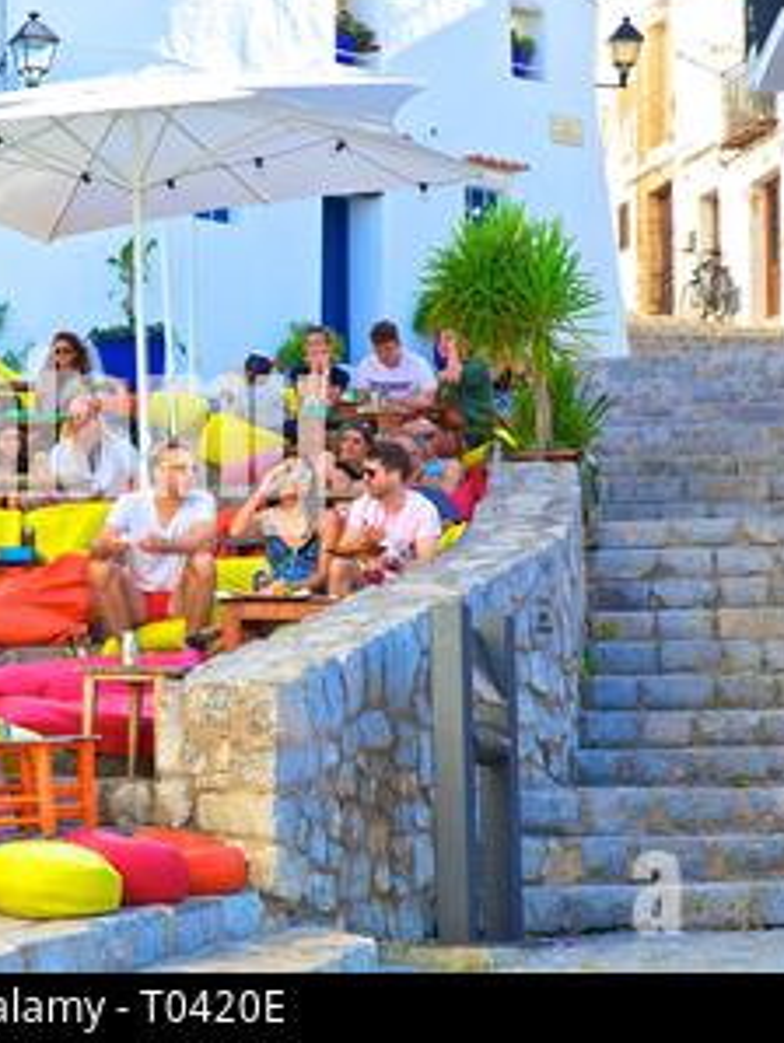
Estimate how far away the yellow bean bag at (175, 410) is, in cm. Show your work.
Endpoints: (148, 410), (211, 410)
Actual span ≈ 35.0 cm
Span in the image = 211 - 148 = 63 px
Focal length ≈ 2920 px
Distance from the camera = focal length · actual span / span in the image = 2920 · 35.0 / 63 = 1622.2 cm
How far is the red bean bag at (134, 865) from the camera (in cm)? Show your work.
Endpoints: (66, 839), (183, 856)
Actual span ≈ 33.3 cm
Span in the image = √((183 - 66)² + (856 - 839)²) = 118 px
Distance from the camera = focal length · actual span / span in the image = 2920 · 33.3 / 118 = 824.0 cm
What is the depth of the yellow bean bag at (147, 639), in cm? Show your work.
Endpoints: (101, 645), (185, 638)
Actual span ≈ 33.9 cm
Span in the image = √((185 - 101)² + (645 - 638)²) = 84 px
Distance from the camera = focal length · actual span / span in the image = 2920 · 33.9 / 84 = 1178.4 cm
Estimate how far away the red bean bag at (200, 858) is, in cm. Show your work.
Endpoints: (136, 835), (247, 858)
Actual span ≈ 33.3 cm
Span in the image = √((247 - 136)² + (858 - 835)²) = 113 px
Distance from the camera = focal length · actual span / span in the image = 2920 · 33.3 / 113 = 860.5 cm
